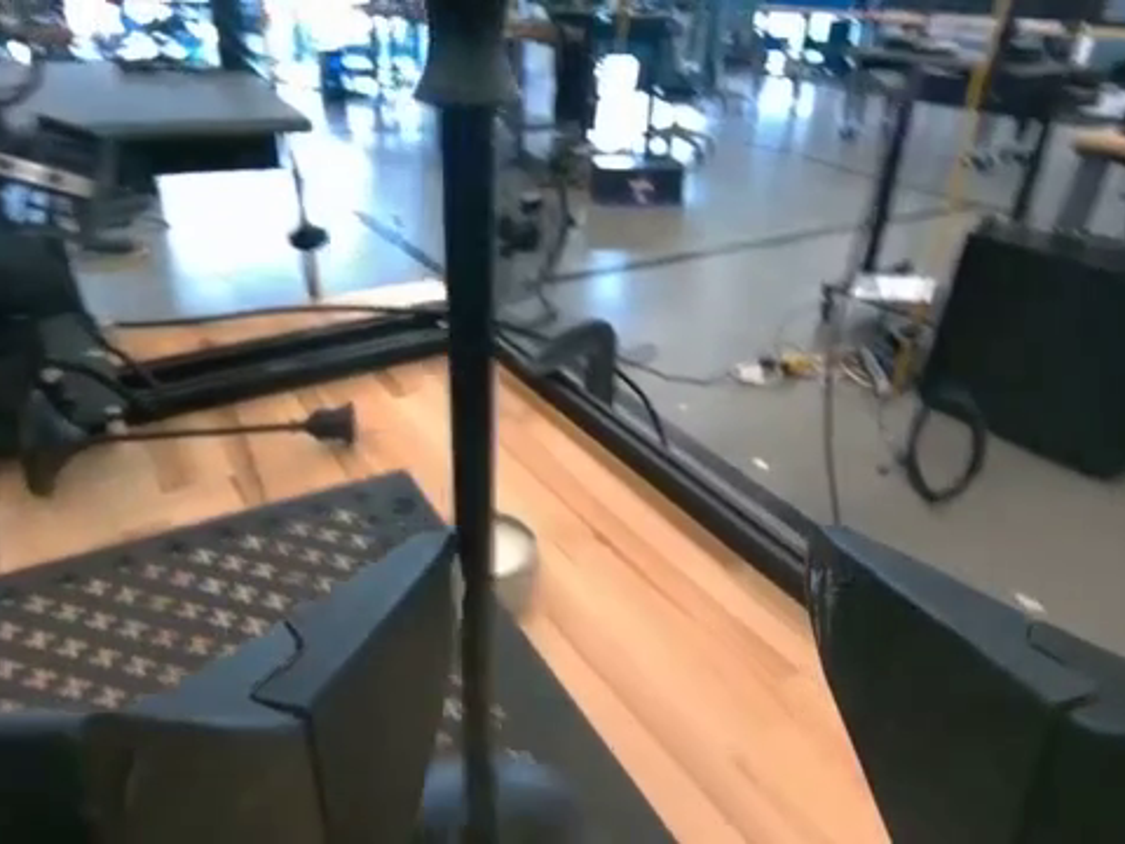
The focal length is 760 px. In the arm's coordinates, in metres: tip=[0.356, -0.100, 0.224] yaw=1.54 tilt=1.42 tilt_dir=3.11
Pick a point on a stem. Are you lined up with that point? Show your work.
Stem: at (469, 507)
Where the gripper would land if lowered vertically: below the picture
Offset right in the picture ≈ -0.025 m
Offset up in the picture ≈ 0.002 m
Picture right, in the arm's axes = (cos(yaw), sin(yaw)) = (cos(1.54), sin(1.54)) = (0.031, 1.000)
Picture up, in the arm's axes = (-sin(yaw), cos(yaw)) = (-1.000, 0.031)
Move = offset right * picture right + offset up * picture up = -0.025 * (0.031, 1.000) + 0.002 * (-1.000, 0.031) = (-0.003, -0.025) m
New position = tip + move = (0.356, -0.100) + (-0.003, -0.025) = (0.353, -0.125) m
Distance to move = sqrt((-0.003)^2 + (-0.025)^2) = 0.025 m
Lined up (within 0.02 m)? 0.025 >= 0.02, so no
